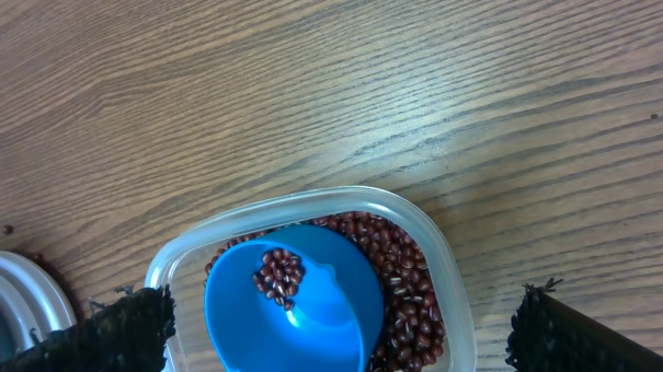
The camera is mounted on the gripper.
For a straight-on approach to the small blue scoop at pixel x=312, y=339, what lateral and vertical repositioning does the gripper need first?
0.020 meters to the left / 0.096 meters down

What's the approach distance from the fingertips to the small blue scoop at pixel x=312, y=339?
Roughly 0.073 meters

